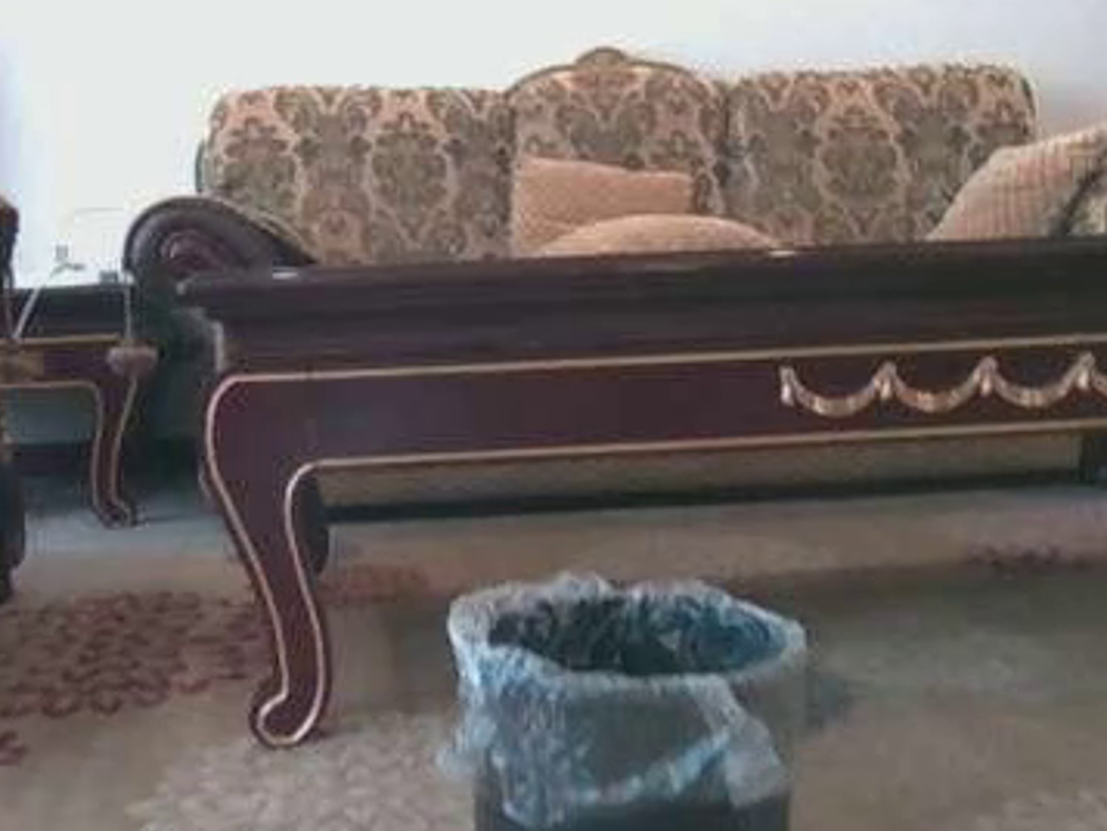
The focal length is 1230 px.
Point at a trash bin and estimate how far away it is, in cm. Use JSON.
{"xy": [631, 717], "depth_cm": 73.5}
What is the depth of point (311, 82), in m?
3.192
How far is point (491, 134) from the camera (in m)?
2.974
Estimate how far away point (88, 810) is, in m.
1.221
